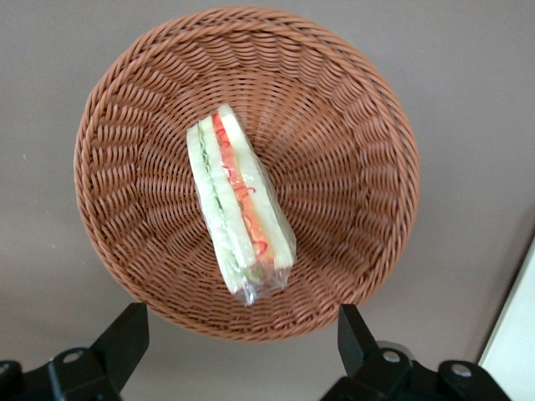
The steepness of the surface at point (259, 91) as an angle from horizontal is 3 deg.
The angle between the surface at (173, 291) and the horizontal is 60 deg.
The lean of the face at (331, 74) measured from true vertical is 24 deg.
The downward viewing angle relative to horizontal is 74 deg.
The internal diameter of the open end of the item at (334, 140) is 27.2 cm.
